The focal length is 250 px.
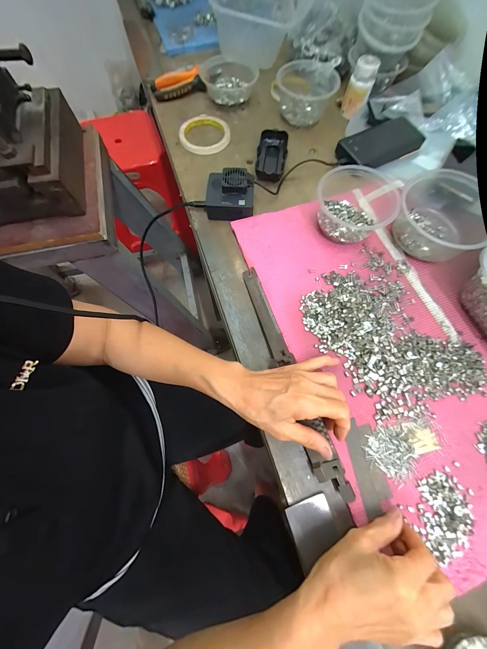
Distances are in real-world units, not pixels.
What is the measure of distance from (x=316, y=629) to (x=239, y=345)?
278 millimetres

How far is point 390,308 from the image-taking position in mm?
361

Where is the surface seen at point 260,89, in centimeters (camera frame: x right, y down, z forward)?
(3.5, -48.3, 51.2)

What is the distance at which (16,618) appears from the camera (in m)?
0.171

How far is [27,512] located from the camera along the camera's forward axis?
0.602ft

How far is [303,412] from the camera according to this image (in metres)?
0.256

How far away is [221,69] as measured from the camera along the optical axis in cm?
52.8

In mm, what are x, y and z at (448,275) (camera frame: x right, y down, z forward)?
(307, -73, 372)

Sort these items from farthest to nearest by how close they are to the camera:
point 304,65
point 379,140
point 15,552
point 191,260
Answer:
point 191,260 > point 304,65 > point 379,140 > point 15,552

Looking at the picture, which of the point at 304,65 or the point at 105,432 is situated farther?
the point at 304,65

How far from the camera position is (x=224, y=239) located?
416 mm

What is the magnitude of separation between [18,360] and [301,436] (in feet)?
0.868

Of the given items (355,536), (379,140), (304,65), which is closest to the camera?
(355,536)

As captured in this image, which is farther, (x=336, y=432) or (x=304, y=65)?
(x=304, y=65)

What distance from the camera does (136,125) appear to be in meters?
0.787

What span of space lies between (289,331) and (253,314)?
0.059m

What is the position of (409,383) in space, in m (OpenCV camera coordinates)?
(0.215, 0.077, 0.324)

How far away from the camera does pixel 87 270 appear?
0.548m

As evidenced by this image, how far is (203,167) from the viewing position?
45.3 cm

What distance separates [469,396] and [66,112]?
86.4 centimetres

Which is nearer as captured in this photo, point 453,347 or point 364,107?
point 453,347

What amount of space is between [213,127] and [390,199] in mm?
362

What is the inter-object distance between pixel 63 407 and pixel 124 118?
3.230 ft
